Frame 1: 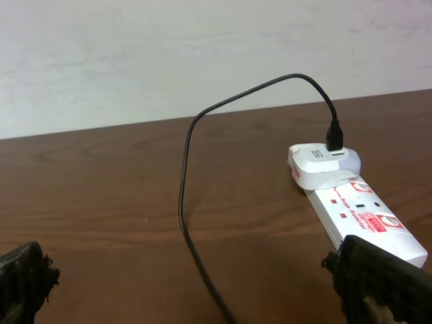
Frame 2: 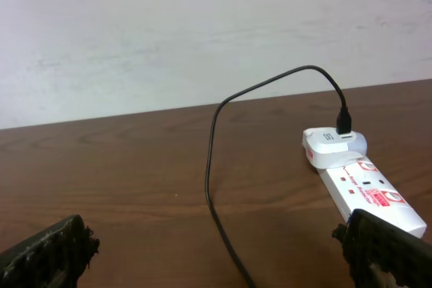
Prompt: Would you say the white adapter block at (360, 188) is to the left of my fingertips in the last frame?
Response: No.

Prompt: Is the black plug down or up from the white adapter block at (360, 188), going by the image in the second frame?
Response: Up.

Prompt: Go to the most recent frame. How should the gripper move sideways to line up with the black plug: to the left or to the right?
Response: Right.

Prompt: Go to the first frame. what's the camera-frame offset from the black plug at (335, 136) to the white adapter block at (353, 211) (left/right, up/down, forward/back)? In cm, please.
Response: 0.1 cm right / 8.0 cm down / 3.5 cm back.

